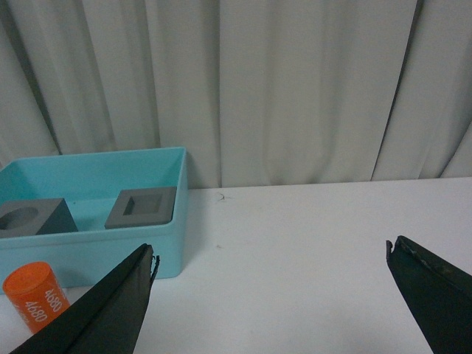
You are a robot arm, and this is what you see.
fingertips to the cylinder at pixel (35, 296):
329 millimeters
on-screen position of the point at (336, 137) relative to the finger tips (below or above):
above
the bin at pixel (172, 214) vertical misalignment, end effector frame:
down: 162 millimeters
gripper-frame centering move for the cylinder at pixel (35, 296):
left: 226 millimeters; down: 197 millimeters
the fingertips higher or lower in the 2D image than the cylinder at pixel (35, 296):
higher
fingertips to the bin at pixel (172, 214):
300 millimeters
